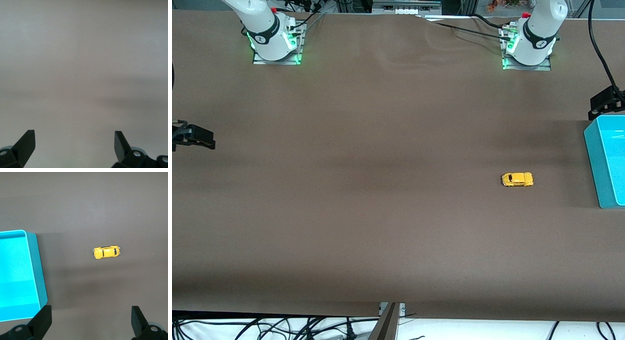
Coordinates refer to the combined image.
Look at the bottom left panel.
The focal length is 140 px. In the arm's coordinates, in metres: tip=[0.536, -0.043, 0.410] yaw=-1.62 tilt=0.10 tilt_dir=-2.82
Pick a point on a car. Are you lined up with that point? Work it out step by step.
Car: at (106, 252)
Going straight down, the gripper lands at: (94, 255)
Error right in the picture ≈ 0.049 m
Error up in the picture ≈ 0.011 m
Picture right, in the arm's axes = (cos(yaw), sin(yaw)) = (cos(-1.62), sin(-1.62)) = (-0.049, -0.999)
Picture up, in the arm's axes = (-sin(yaw), cos(yaw)) = (0.999, -0.049)
Move = error right × picture right + error up × picture up = 0.049 × (-0.049, -0.999) + 0.011 × (0.999, -0.049) = (0.009, -0.049) m
New position = tip + move = (0.536, -0.043) + (0.009, -0.049) = (0.545, -0.092) m
Length of the move = √(0.009² + (-0.049)²) = 0.050 m
Lined up (within 0.02 m)? 0.050 ≥ 0.02, so no
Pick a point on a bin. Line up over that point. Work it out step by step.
Bin: at (38, 273)
Going straight down, the gripper lands at: (94, 255)
Error right in the picture ≈ -0.217 m
Error up in the picture ≈ -0.058 m
Picture right, in the arm's axes = (cos(yaw), sin(yaw)) = (cos(-1.62), sin(-1.62)) = (-0.049, -0.999)
Picture up, in the arm's axes = (-sin(yaw), cos(yaw)) = (0.999, -0.049)
Move = error right × picture right + error up × picture up = -0.217 × (-0.049, -0.999) + (-0.058) × (0.999, -0.049) = (-0.047, 0.220) m
New position = tip + move = (0.536, -0.043) + (-0.047, 0.220) = (0.489, 0.177) m
Length of the move = √((-0.047)² + 0.220²) = 0.225 m
Lined up before moving (within 0.02 m)? 0.225 ≥ 0.02, so no
